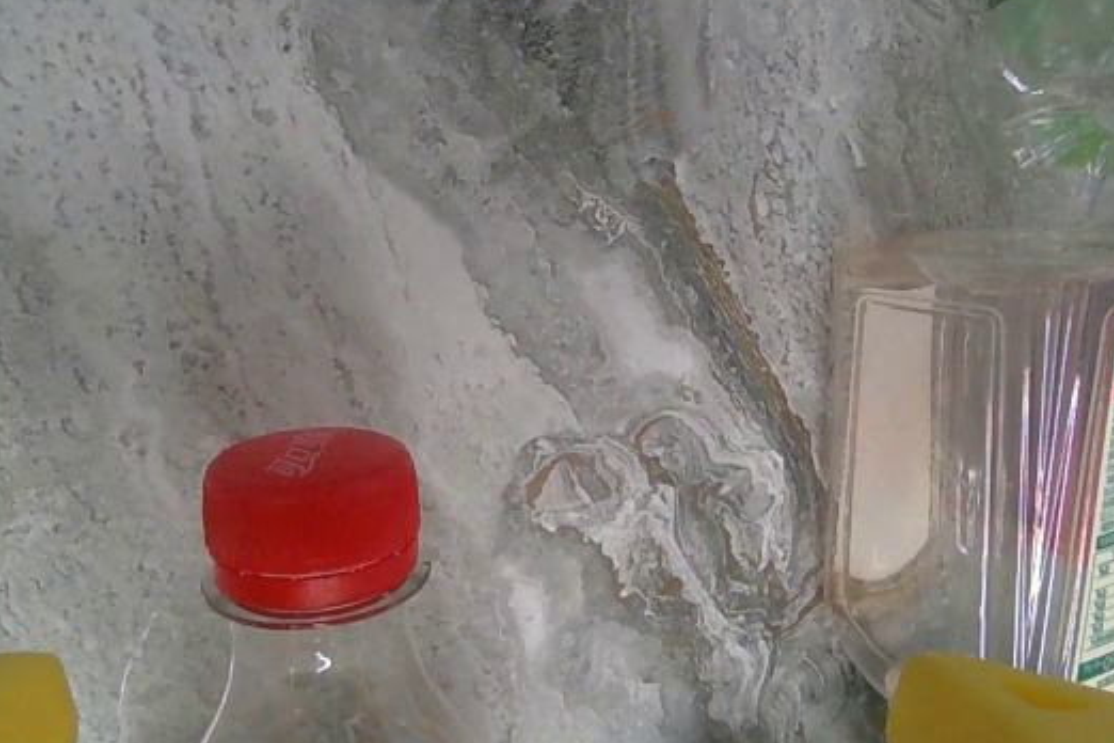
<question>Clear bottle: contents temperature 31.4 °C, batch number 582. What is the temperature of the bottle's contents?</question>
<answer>The bottle's contents are at 31.4 °C.</answer>
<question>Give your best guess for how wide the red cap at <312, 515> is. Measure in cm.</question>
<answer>Approx. 2.9 centimetres.</answer>
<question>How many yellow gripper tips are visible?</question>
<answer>Two gripper tips.</answer>
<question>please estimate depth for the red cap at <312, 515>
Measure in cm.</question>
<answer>Approx. 10.6 centimetres.</answer>
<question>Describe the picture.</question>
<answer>A clear bottle with a red cap and some clear plastic packaging are seen against a grey marbled surface, with yellow gripper tips at the lower edges.</answer>
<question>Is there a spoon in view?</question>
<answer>No, there is no spoon in view.</answer>
